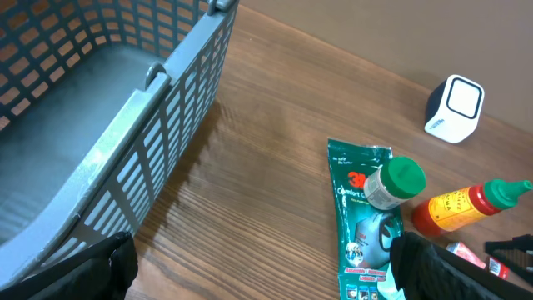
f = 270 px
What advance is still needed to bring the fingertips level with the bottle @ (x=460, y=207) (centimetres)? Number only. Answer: 25.4
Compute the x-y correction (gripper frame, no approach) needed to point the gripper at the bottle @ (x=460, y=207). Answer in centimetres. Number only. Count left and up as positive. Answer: (-29.0, -18.3)
